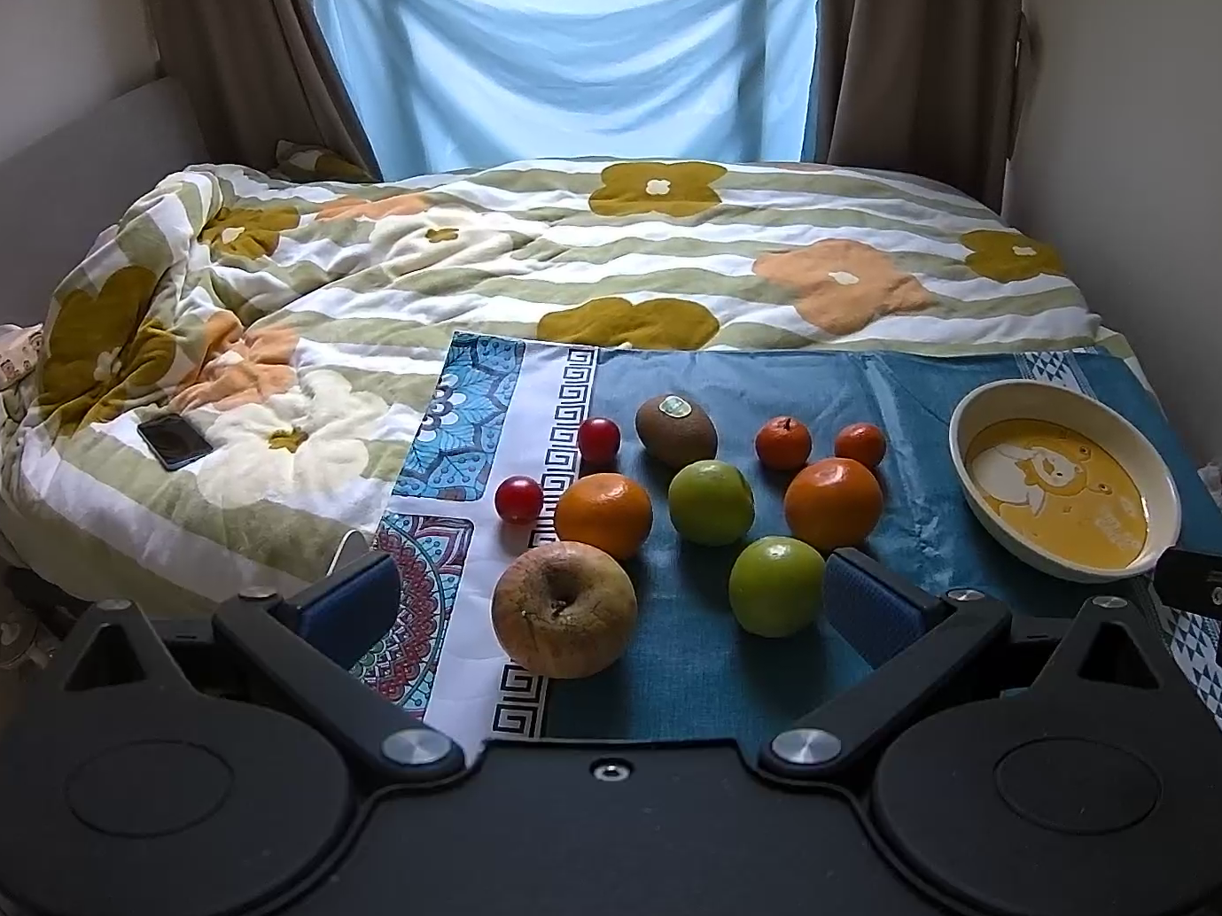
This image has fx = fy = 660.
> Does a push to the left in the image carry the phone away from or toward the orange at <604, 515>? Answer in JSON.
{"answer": "away from"}
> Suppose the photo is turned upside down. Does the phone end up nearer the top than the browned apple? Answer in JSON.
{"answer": "no"}
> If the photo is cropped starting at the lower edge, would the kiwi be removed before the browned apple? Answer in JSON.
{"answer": "no"}
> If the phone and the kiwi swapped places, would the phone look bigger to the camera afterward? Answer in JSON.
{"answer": "yes"}
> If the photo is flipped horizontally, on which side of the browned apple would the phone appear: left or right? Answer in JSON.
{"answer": "right"}
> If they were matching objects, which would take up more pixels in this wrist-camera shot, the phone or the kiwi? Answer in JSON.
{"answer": "the kiwi"}
